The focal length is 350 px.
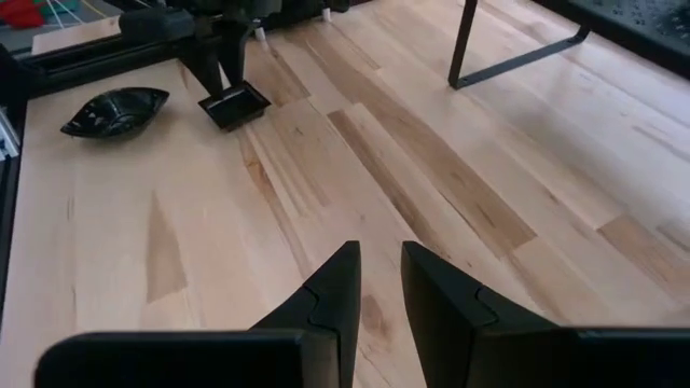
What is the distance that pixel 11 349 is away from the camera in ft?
0.832

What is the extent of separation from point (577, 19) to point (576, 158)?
0.453 feet

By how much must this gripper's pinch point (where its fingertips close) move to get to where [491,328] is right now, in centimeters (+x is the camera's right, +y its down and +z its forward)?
(1.2, 0.3, -5.3)

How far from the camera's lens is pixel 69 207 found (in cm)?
33.3

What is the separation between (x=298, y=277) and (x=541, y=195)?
0.225m

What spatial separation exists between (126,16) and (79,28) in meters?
0.381

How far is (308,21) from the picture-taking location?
1.746ft

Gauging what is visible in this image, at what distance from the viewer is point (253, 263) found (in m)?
0.286

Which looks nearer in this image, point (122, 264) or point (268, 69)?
point (122, 264)

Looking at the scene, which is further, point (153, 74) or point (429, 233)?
point (153, 74)

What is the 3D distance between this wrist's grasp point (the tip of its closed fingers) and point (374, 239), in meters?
0.186

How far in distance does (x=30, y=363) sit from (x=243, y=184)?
201mm

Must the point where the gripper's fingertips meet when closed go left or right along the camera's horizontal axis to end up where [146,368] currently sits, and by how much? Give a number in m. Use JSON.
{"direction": "left", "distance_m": 0.032}

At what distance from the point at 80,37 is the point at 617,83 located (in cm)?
75.0

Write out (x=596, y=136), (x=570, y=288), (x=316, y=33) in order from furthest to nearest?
(x=316, y=33)
(x=596, y=136)
(x=570, y=288)

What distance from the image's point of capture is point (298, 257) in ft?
0.944

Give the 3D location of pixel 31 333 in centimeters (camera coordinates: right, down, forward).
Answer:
(-24.0, 10.5, 26.0)

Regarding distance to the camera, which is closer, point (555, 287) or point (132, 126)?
point (555, 287)

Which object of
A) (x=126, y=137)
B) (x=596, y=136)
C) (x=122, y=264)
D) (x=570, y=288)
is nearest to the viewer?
(x=570, y=288)

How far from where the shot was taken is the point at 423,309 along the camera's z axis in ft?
0.270

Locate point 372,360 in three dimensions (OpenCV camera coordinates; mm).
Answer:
(14, 113, 236)

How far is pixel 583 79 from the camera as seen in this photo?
0.411 metres

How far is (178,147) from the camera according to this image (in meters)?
0.376

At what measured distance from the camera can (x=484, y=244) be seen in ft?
0.937

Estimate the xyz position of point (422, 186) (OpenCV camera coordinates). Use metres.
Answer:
(0.066, -0.006, 0.325)

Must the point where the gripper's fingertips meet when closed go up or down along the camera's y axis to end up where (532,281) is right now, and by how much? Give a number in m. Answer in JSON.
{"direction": "down", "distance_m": 0.048}
